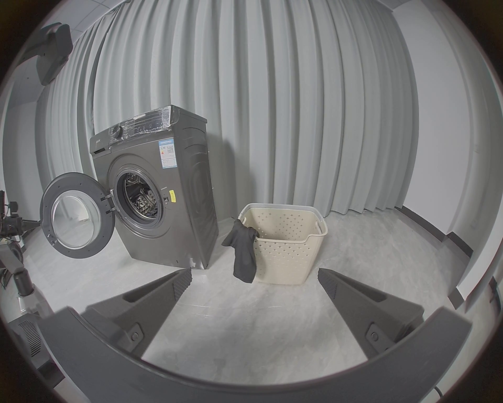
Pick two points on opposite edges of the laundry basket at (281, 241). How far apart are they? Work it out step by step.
Physical size: about 42.0 cm
Endpoints: (279, 284), (284, 204)
Size in pixels = sqrt((284 - 279)^2 + (284 - 204)^2) = 80 px
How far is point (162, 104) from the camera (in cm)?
80.7
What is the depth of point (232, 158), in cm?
99.9
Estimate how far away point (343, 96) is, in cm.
78.6
